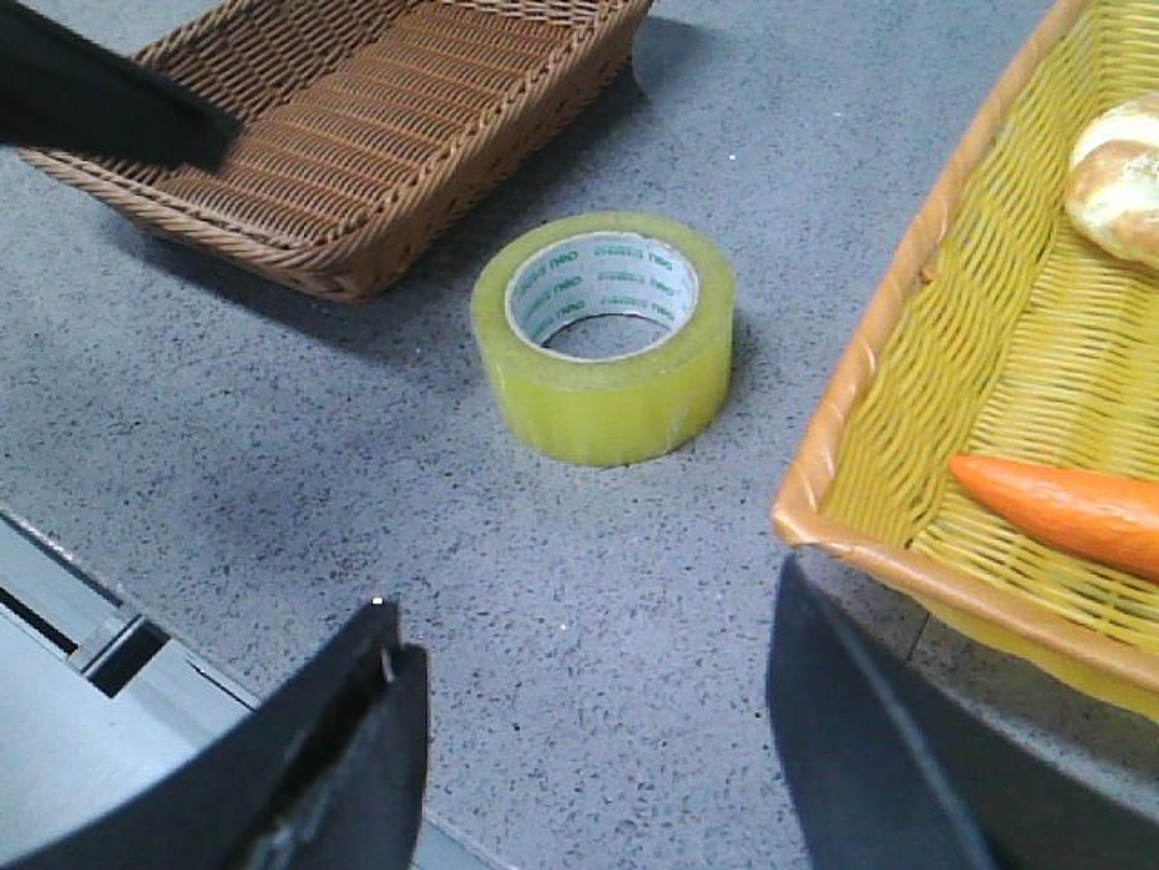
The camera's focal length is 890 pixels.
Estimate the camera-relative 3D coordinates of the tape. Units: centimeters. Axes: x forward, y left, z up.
(34.8, -1.9, 0.2)
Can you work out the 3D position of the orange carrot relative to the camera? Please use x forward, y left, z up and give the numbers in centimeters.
(29.5, -17.0, -3.3)
